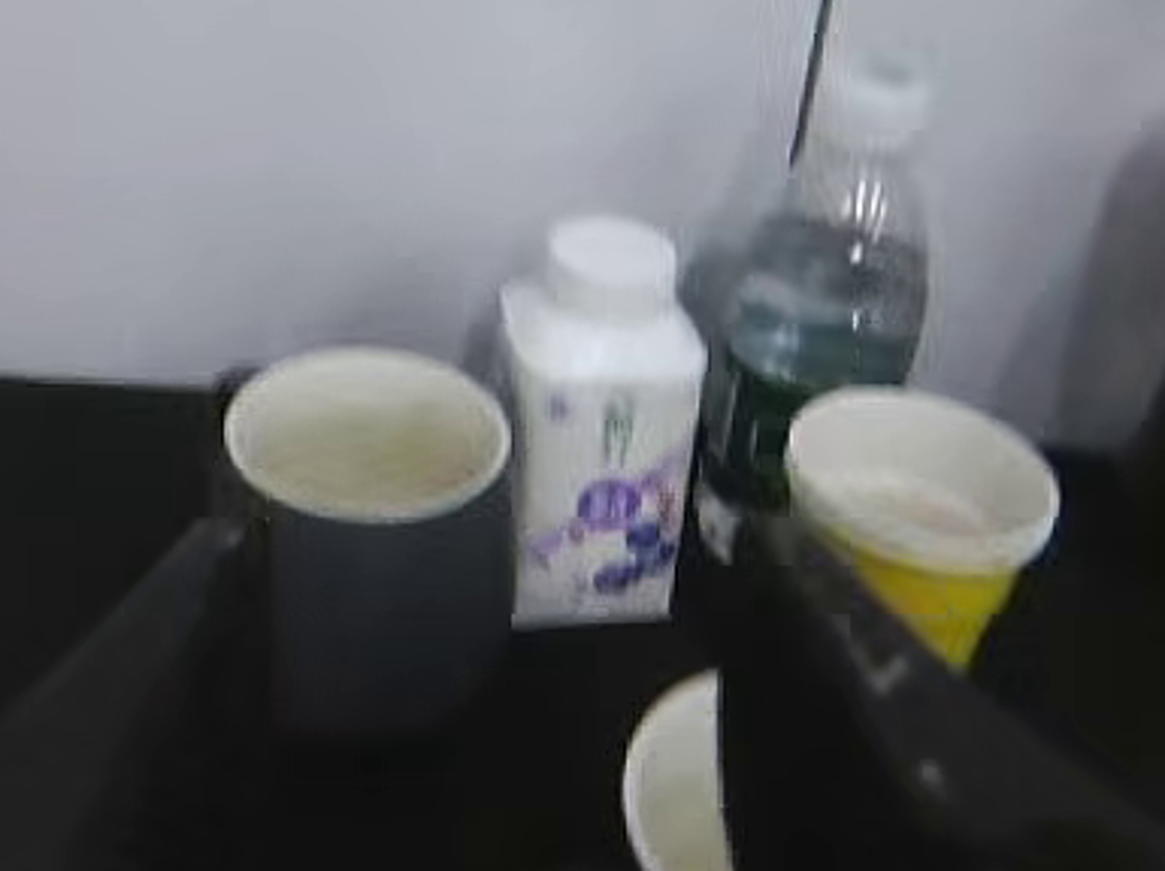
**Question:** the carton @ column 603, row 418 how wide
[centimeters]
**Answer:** 5.4 centimeters

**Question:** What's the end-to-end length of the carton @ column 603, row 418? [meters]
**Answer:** Roughly 0.127 meters.

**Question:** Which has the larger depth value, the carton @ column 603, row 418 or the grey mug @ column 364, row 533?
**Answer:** The carton, I'd say.

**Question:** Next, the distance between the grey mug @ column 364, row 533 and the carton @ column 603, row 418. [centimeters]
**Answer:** About 9.2 centimeters, straight-line.

